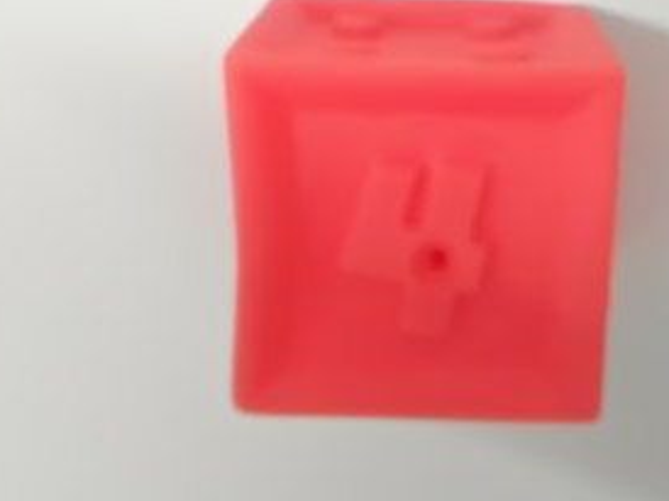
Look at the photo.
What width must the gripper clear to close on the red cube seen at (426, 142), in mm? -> 52 millimeters
